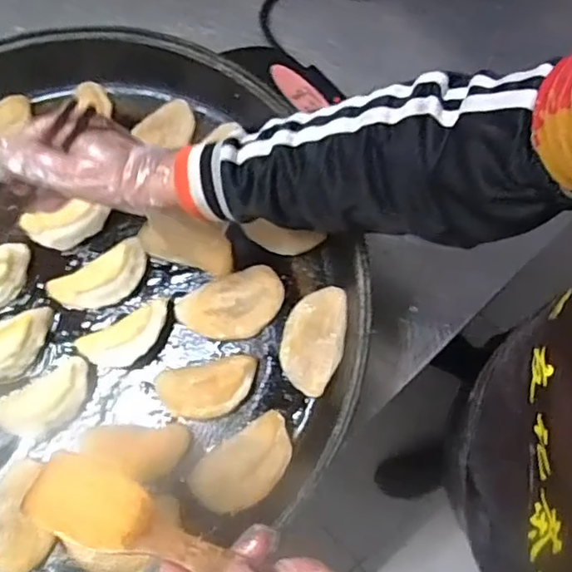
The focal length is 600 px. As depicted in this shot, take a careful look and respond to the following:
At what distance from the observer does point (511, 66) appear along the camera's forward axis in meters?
1.00

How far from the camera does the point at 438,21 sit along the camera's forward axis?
3.131 ft

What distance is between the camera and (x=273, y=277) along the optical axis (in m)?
0.58

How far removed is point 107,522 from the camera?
41.5 cm

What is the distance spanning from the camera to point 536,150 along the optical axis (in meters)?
0.31

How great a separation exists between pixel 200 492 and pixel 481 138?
1.259ft

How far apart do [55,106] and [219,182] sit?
31.8 centimetres

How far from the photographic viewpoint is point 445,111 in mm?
360

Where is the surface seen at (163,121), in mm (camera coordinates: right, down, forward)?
(-126, -169, 615)

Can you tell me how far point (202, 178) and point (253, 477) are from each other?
0.883 ft

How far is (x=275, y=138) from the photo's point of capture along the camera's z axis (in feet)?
1.33

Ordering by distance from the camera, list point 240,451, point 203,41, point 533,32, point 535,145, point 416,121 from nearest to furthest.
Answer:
point 535,145 < point 416,121 < point 240,451 < point 203,41 < point 533,32

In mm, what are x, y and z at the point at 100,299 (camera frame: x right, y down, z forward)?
(-180, 13, 582)

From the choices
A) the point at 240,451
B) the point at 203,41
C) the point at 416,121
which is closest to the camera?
the point at 416,121

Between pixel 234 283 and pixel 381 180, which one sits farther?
pixel 234 283

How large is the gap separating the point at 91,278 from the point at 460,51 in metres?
0.74

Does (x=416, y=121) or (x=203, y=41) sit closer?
(x=416, y=121)

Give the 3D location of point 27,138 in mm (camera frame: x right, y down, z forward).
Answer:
(-194, -111, 450)

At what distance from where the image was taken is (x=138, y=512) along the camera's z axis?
1.377 ft

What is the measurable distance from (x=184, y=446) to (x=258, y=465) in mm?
70

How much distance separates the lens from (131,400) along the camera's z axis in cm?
56.6

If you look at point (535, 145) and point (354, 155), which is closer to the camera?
point (535, 145)

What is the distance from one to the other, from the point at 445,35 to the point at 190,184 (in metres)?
0.71
